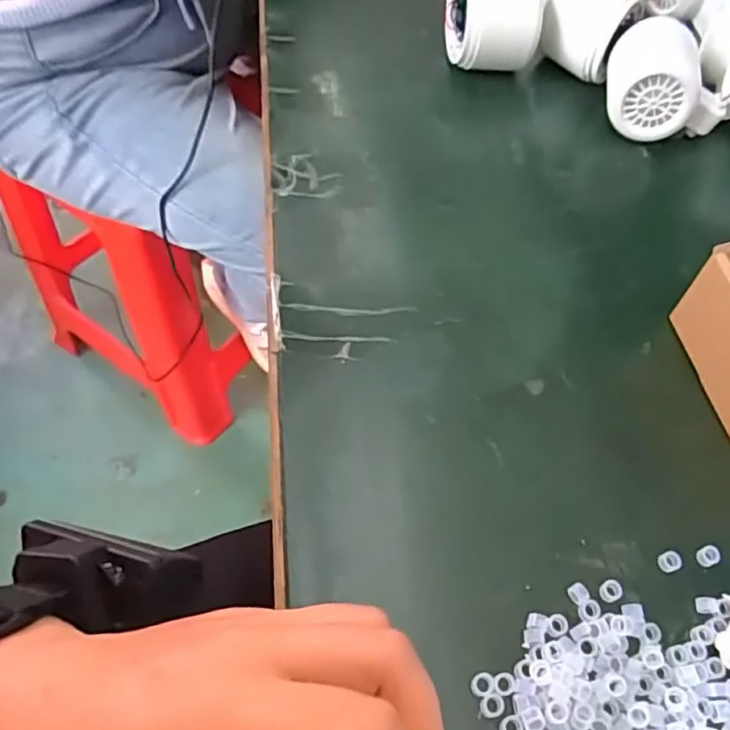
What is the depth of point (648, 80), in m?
0.389
